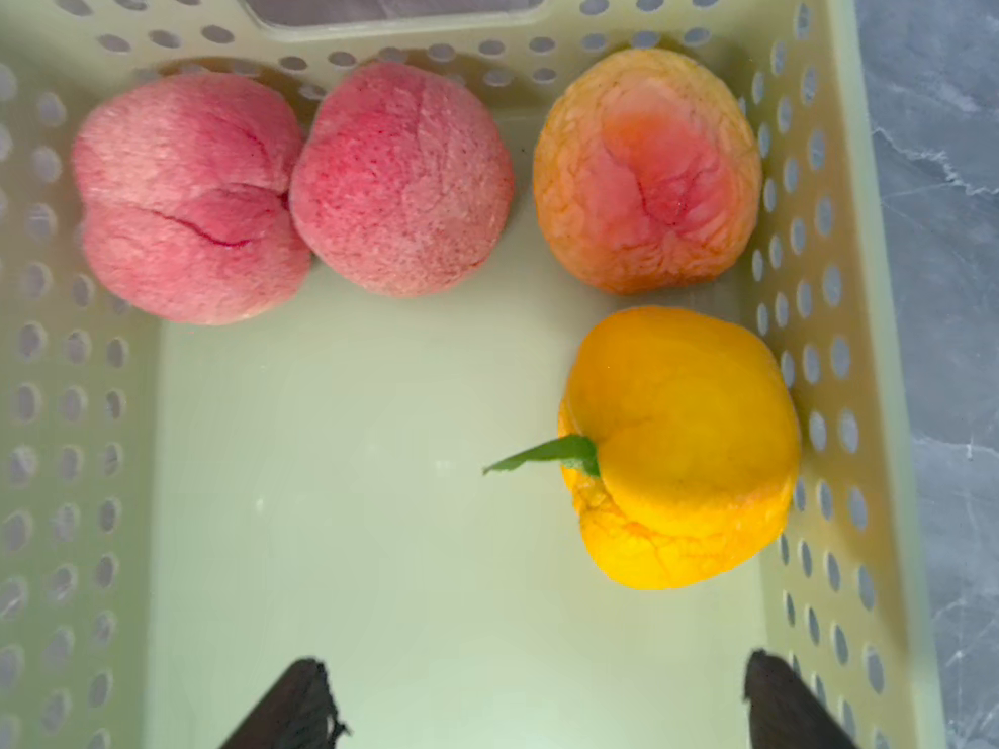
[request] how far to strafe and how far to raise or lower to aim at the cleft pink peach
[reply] Left 9.0 centimetres, up 3.1 centimetres.
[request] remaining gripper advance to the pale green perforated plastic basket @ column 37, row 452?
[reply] 8.0 centimetres.
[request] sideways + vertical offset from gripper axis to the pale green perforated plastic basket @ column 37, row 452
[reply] Left 13.2 centimetres, down 2.3 centimetres.
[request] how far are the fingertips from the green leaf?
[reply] 6.9 centimetres.
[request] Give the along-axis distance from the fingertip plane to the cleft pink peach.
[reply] 10.3 centimetres.
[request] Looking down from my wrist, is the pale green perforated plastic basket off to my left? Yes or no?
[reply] Yes.
